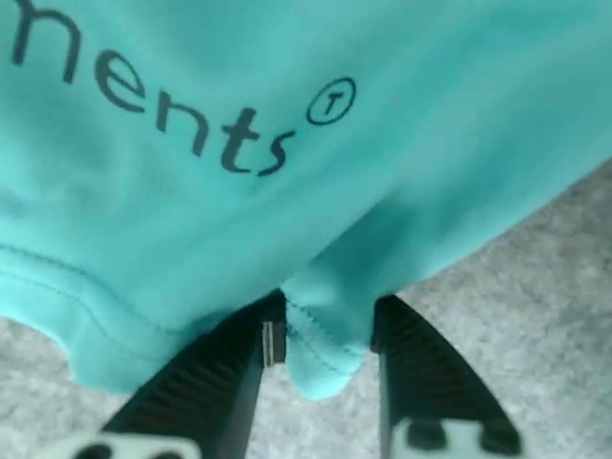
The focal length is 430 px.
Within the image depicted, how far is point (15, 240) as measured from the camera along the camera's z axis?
9.9cm

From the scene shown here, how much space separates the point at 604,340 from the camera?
0.140 m

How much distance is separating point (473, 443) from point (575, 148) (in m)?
0.072

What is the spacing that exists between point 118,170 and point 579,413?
168 mm

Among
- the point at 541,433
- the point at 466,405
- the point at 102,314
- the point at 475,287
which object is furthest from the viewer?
the point at 541,433

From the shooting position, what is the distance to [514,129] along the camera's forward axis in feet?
0.336

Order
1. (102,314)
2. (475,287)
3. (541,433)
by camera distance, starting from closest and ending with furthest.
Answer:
(102,314) → (475,287) → (541,433)

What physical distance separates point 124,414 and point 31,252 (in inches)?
1.78

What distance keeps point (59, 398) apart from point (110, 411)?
15 millimetres

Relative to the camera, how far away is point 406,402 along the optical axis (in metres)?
0.086

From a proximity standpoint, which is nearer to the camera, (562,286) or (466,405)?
(466,405)

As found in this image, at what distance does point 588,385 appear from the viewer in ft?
0.483

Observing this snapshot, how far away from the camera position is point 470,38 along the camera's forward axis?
0.095 m

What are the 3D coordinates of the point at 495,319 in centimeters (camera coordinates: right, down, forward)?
(5.7, 2.7, 13.1)

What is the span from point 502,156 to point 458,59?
1.01 inches

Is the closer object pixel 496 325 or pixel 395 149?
pixel 395 149

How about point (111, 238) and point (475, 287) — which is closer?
point (111, 238)

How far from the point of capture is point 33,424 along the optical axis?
0.130m

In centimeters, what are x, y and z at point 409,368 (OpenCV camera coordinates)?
(2.3, 3.0, 9.5)

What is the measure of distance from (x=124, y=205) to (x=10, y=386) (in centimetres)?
7.0

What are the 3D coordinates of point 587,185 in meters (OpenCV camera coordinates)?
(0.075, -0.012, 0.115)

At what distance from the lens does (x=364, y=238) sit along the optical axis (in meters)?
0.111

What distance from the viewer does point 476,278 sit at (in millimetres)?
124
